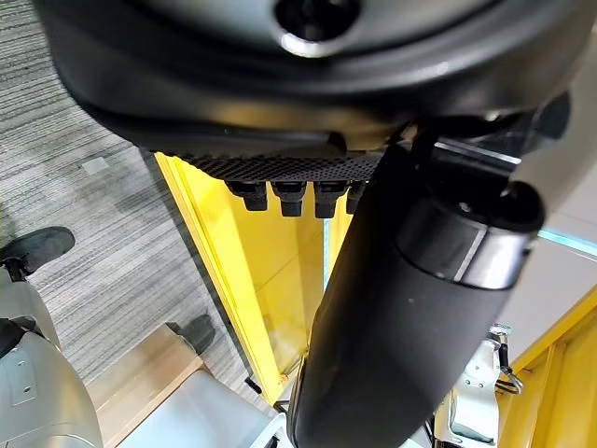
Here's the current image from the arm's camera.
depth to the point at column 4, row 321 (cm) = 31.6
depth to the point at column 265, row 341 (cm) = 99.2
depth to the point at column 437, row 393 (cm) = 7.1
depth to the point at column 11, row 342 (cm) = 29.6
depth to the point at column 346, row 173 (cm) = 9.0
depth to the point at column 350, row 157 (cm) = 7.8
